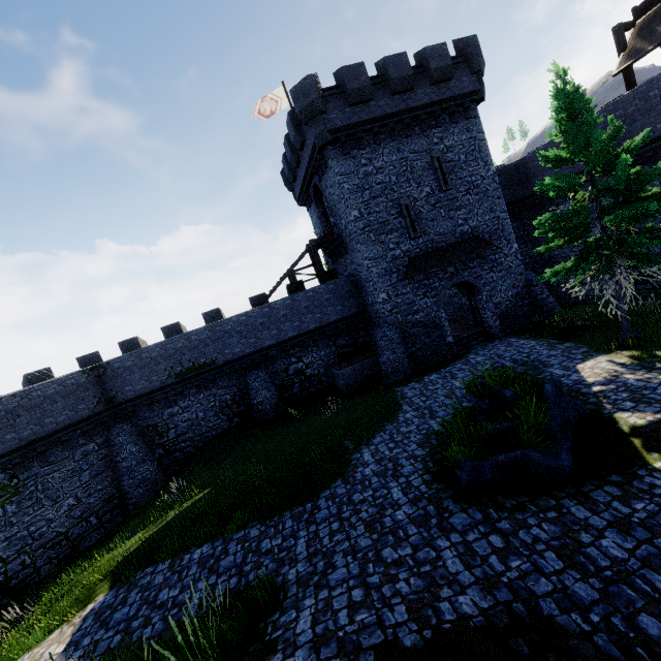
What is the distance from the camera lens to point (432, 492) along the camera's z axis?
326 inches

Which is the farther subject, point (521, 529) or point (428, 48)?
point (428, 48)

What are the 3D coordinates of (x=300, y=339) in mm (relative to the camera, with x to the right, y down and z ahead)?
(-1988, 573, 21562)

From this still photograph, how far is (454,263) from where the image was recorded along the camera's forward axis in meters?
20.1

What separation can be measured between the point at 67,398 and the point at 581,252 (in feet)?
83.7

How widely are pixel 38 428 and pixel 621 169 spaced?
27.0 meters

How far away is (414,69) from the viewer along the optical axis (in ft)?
61.1

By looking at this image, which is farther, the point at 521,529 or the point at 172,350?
the point at 172,350

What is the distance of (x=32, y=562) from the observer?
1584 cm

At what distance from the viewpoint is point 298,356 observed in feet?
72.3

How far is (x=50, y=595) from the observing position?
454 inches

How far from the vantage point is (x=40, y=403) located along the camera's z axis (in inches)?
668

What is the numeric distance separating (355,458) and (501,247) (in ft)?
50.5

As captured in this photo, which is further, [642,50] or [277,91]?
[277,91]

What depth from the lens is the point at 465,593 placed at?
537cm

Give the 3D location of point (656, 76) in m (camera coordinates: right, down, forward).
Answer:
(14.75, -11.48, 14.96)

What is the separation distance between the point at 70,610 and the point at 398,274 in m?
18.8

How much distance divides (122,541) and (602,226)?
2300 centimetres

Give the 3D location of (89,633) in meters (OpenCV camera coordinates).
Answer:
(-5.93, 7.45, 8.12)

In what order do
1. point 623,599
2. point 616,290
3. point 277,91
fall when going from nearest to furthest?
point 623,599
point 616,290
point 277,91

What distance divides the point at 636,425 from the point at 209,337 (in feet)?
64.0

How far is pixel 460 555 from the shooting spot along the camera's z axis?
6.19 m

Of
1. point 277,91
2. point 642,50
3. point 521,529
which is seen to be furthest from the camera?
point 277,91
